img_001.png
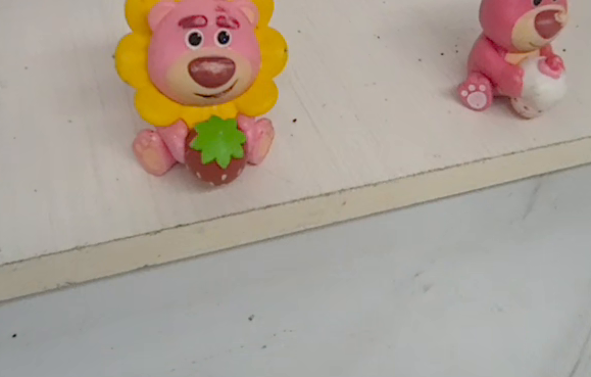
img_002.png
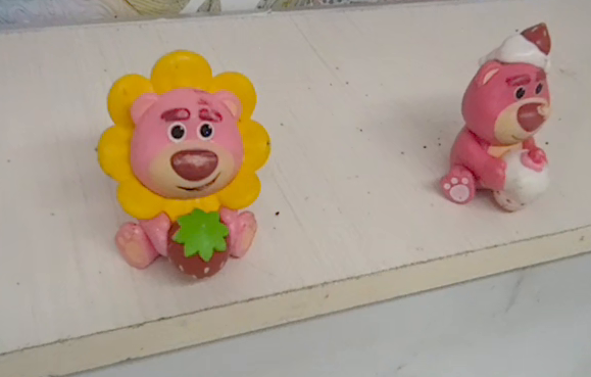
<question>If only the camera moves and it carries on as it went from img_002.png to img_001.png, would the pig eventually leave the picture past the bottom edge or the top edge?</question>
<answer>the top edge</answer>
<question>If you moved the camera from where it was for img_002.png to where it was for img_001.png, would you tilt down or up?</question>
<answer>down</answer>
